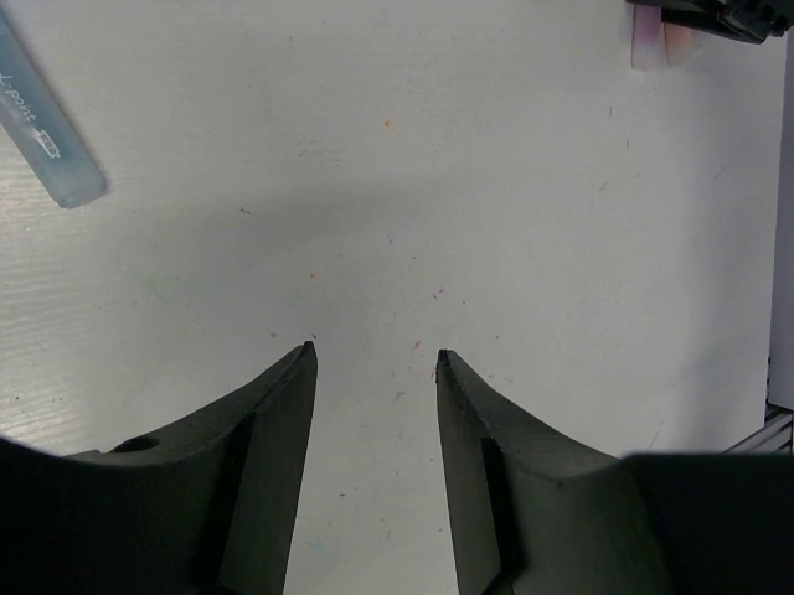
Determine how far the end effector tips are from the light blue pen near x=34, y=120. 8in
